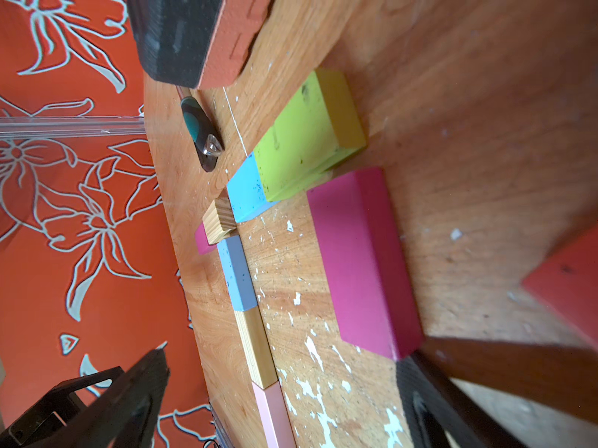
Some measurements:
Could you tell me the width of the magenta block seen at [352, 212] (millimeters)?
The width of the magenta block seen at [352, 212] is 30 millimeters.
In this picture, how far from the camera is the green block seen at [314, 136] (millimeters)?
The depth of the green block seen at [314, 136] is 95 millimeters.
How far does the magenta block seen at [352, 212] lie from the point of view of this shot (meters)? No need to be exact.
From where the picture was taken, the magenta block seen at [352, 212] is about 0.09 meters away.
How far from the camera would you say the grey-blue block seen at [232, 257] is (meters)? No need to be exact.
Measured from the camera, the grey-blue block seen at [232, 257] is 0.22 meters away.
